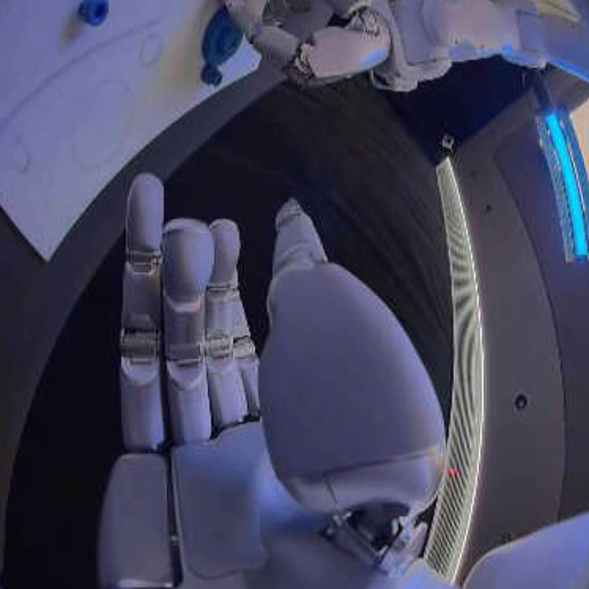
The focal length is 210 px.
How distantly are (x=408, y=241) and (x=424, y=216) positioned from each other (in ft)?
1.787

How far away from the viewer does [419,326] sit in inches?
48.33

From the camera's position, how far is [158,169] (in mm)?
230

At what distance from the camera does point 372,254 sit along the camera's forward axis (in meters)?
1.078

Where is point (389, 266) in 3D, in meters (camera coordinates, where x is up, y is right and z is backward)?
(0.126, 0.548, -1.152)

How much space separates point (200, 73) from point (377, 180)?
1360 mm

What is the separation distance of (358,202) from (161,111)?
1.093m

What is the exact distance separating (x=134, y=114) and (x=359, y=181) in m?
1.233

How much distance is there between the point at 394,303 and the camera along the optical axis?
1.108 m

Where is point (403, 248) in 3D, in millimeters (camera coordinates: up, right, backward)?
(246, 731, -1303)

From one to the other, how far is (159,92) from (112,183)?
0.297 feet

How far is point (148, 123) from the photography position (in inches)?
6.14

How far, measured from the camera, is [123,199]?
18.8 cm

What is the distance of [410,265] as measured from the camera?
1303 mm

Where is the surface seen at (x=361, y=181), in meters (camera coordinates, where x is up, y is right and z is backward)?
(0.538, 0.406, -1.175)

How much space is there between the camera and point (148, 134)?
0.166 meters

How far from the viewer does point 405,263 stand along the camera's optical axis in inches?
49.94

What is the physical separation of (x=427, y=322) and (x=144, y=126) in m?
1.596
